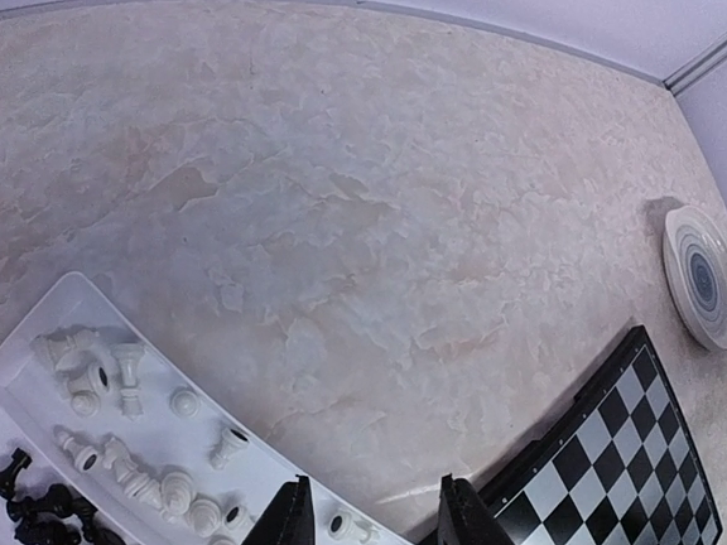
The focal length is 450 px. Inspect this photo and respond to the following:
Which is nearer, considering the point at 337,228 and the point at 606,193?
the point at 337,228

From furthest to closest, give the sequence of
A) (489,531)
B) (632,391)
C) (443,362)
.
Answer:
(632,391) → (443,362) → (489,531)

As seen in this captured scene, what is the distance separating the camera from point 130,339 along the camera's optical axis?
0.221 metres

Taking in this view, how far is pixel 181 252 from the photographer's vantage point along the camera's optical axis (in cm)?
25.2

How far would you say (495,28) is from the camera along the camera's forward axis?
0.480 meters

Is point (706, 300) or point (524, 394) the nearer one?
point (524, 394)

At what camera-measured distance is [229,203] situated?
27.2 centimetres

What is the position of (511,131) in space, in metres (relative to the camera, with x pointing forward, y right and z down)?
(0.391, 0.139, -0.133)

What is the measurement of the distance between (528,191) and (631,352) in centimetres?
17.0

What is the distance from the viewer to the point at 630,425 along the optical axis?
12.21 inches

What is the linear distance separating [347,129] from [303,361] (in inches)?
6.86

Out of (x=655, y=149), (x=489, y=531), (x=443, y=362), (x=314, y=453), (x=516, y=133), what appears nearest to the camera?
(x=489, y=531)

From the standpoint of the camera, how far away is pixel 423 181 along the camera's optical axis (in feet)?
1.089

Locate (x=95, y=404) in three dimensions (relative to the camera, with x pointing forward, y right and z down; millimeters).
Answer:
(202, -144, 70)

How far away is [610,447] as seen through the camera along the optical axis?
29.5cm

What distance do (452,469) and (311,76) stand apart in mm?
306

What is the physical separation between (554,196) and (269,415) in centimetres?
31.1

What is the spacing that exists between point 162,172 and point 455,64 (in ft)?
0.953

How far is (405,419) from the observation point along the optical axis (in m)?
0.266

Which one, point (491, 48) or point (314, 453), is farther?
point (491, 48)

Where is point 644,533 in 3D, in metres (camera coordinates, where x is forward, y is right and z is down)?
(0.282, 0.239, 0.222)

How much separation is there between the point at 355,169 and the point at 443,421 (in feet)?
0.603

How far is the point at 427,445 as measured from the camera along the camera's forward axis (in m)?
0.265
